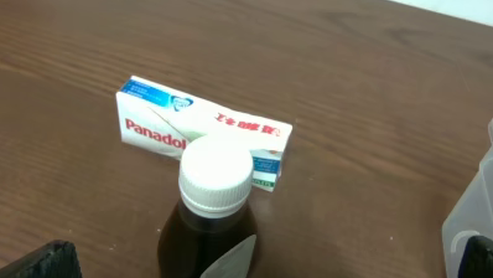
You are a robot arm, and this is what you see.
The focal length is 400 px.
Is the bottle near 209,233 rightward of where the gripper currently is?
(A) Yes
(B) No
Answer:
B
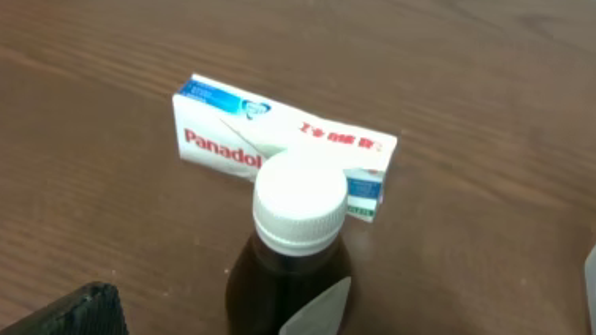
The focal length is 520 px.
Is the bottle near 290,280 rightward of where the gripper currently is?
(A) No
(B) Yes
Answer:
A
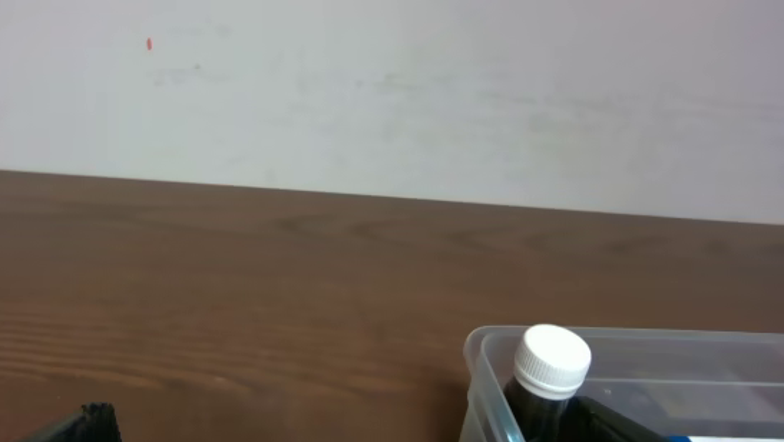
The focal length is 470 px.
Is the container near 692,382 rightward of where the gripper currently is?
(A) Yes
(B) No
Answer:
A
